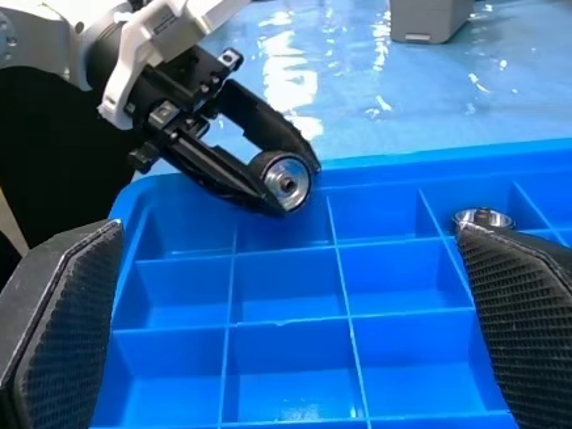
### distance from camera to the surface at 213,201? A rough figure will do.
It's 31 centimetres away.

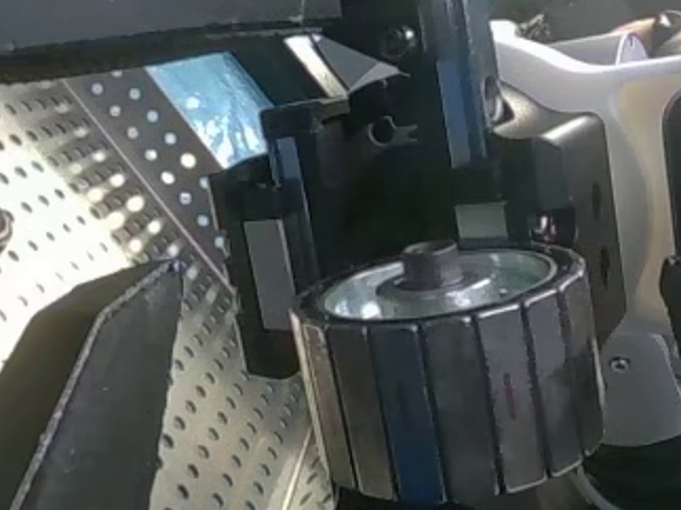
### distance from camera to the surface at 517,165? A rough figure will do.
It's 13 centimetres away.

